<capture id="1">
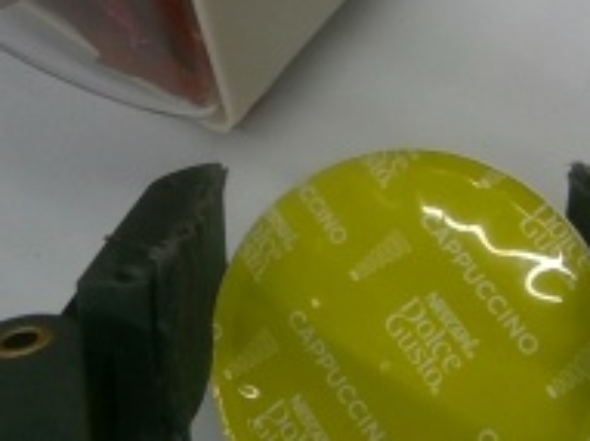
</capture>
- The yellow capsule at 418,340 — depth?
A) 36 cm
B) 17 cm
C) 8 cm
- C
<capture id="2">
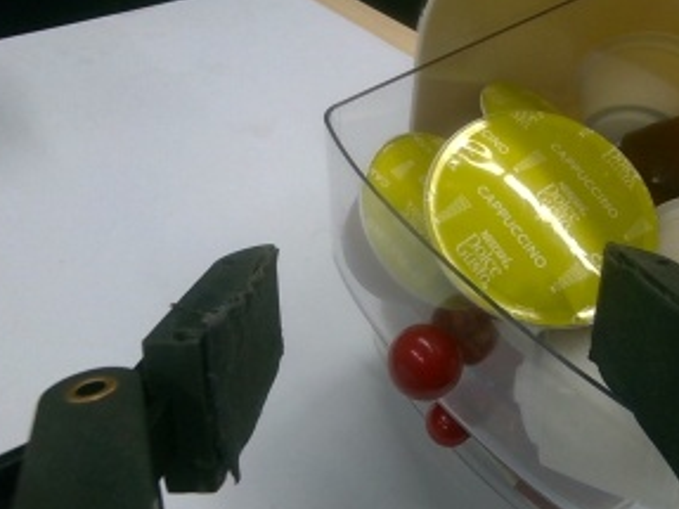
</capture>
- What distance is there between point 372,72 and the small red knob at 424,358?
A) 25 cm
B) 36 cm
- B
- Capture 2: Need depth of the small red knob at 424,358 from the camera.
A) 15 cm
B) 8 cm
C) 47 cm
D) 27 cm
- A
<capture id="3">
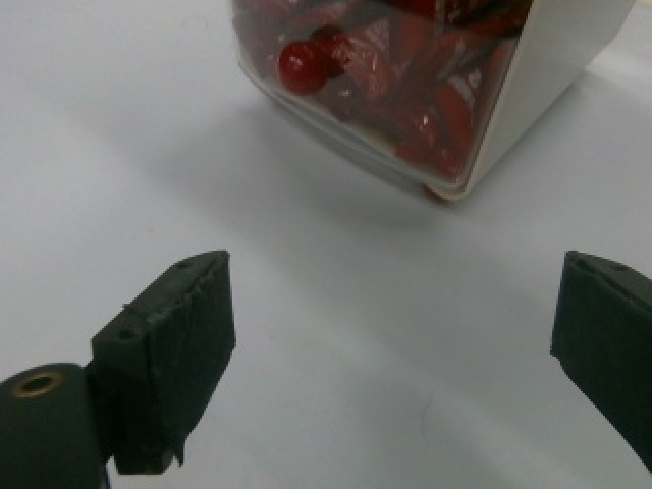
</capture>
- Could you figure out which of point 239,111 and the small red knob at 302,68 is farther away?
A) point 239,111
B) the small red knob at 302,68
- A
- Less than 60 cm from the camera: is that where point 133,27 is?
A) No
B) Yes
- B
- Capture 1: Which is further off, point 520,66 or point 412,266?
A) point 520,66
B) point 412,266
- A
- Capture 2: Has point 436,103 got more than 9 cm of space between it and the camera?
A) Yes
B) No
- A
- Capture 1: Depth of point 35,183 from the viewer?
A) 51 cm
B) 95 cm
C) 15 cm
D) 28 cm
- C
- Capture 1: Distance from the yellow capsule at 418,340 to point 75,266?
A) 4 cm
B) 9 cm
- B
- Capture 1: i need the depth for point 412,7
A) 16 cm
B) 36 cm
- A
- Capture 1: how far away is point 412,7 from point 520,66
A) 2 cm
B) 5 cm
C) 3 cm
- C
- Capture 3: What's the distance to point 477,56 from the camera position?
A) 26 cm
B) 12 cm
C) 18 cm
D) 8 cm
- B
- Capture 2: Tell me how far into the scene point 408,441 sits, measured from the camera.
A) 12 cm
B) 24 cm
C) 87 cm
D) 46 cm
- B
